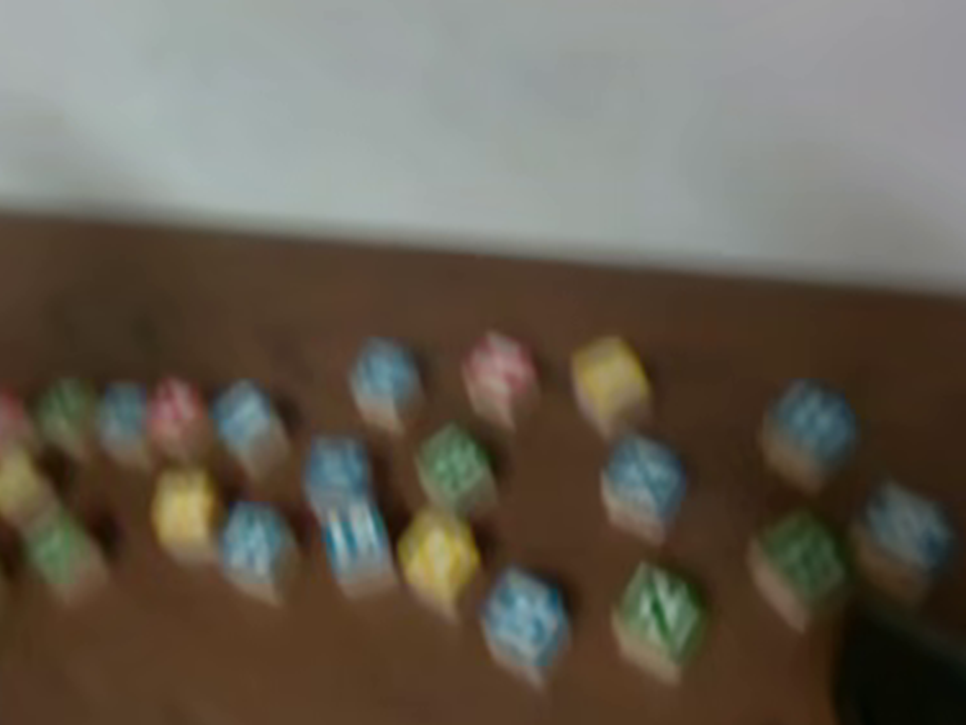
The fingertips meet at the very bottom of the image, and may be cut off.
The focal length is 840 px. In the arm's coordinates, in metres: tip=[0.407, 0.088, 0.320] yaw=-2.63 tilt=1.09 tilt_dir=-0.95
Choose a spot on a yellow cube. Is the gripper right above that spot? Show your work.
Yellow cube: at (435, 546)
Going straight down, the gripper lands: below the image
Error right in the image: about -0.040 m
Error up in the image: about 0.169 m
Image right, in the arm's axes = (cos(yaw), sin(yaw)) = (cos(-2.63), sin(-2.63)) = (-0.872, -0.490)
Image up, in the arm's axes = (-sin(yaw), cos(yaw)) = (0.490, -0.872)
Move = error right * image right + error up * image up = -0.040 * (-0.872, -0.490) + 0.169 * (0.490, -0.872) = (0.118, -0.128) m
Goal = tip + move = (0.407, 0.088) + (0.118, -0.128) = (0.525, -0.040) m
Length of the move = sqrt(0.118^2 + (-0.128)^2) = 0.174 m
Lined up (within 0.02 m)? 0.174 >= 0.02, so no
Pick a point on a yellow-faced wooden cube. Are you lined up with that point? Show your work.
Yellow-faced wooden cube: at (183, 494)
Going straight down, the gripper lands: below the image
Error right in the image: about -0.182 m
Error up in the image: about 0.209 m
Image right, in the arm's axes = (cos(yaw), sin(yaw)) = (cos(-2.63), sin(-2.63)) = (-0.872, -0.490)
Image up, in the arm's axes = (-sin(yaw), cos(yaw)) = (0.490, -0.872)
Move = error right * image right + error up * image up = -0.182 * (-0.872, -0.490) + 0.209 * (0.490, -0.872) = (0.261, -0.093) m
Goal = tip + move = (0.407, 0.088) + (0.261, -0.093) = (0.668, -0.005) m
Length of the move = sqrt(0.261^2 + (-0.093)^2) = 0.277 m
Lined up (within 0.02 m)? 0.277 >= 0.02, so no
